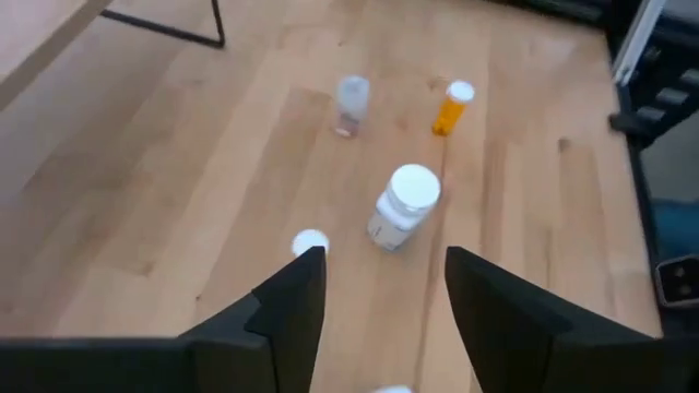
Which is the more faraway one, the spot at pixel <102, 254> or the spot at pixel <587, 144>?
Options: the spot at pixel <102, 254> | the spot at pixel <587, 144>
the spot at pixel <587, 144>
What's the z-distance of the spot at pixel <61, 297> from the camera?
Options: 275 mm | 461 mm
275 mm
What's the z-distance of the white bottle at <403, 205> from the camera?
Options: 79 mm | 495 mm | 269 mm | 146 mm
269 mm
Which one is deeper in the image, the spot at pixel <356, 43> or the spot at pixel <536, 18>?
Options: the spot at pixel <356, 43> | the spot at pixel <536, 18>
the spot at pixel <536, 18>
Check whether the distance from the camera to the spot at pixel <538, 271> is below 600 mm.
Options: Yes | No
Yes
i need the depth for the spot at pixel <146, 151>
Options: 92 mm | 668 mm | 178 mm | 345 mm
345 mm
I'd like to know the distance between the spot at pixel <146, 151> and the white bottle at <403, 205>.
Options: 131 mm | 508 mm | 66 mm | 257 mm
257 mm
